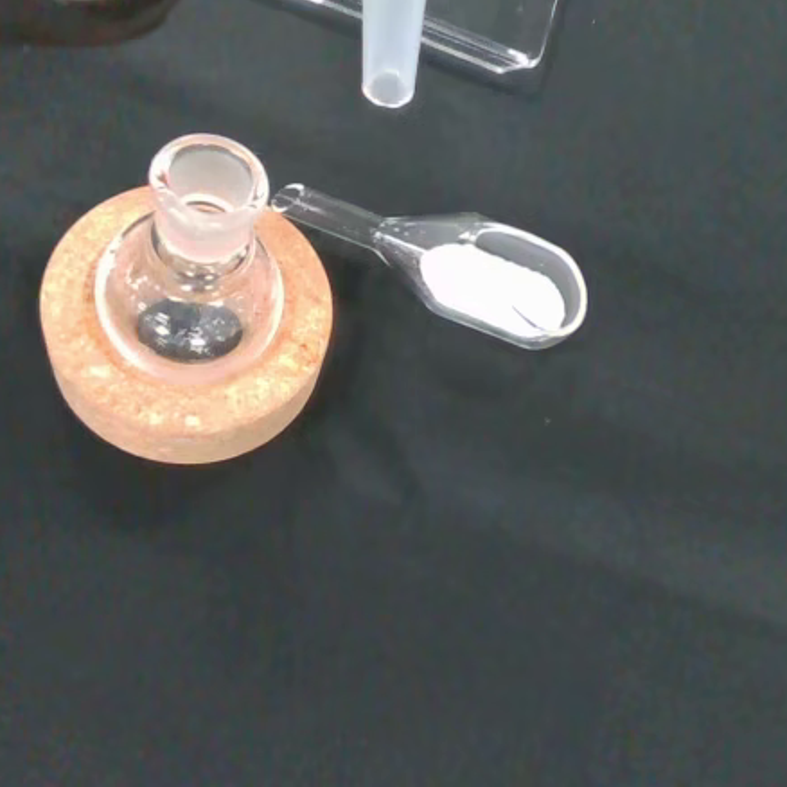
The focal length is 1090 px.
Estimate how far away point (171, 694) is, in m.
0.292
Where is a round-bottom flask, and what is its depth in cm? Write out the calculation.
Pixel: (189, 288)
Edge pixels: (101, 258), (272, 258)
Size in the image = 272 − 101 = 171 px
Actual size ≈ 4.5 cm
Distance = focal length × actual size ÷ size in the image = 1090 × 4.5 ÷ 171 = 28.7 cm
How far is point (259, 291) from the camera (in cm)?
29.8
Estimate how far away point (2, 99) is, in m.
0.348
